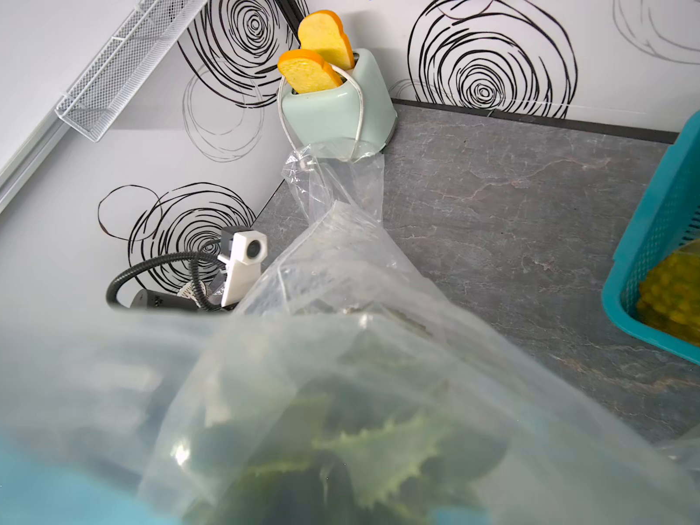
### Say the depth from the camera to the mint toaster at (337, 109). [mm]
559

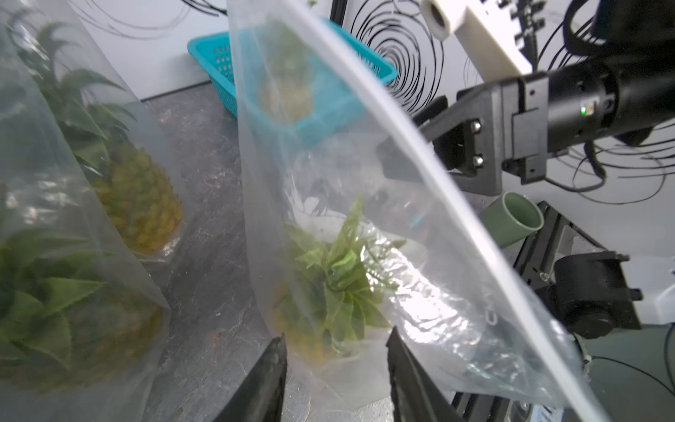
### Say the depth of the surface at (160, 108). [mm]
459

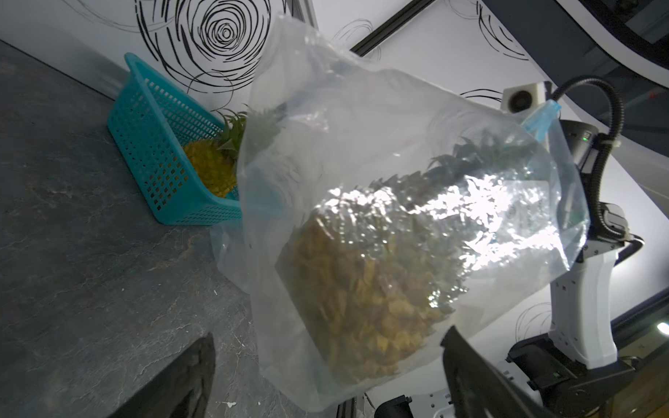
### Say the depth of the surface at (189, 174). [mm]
319

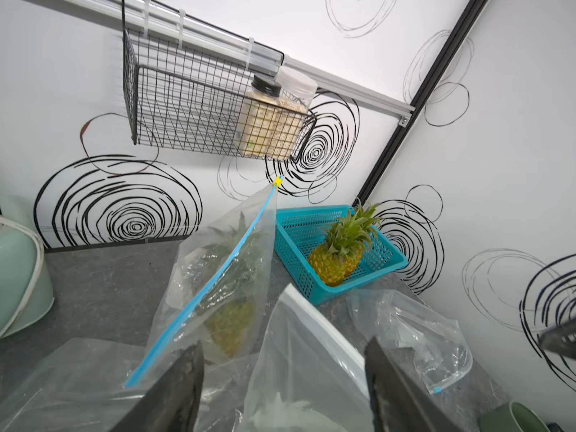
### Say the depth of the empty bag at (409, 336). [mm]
540

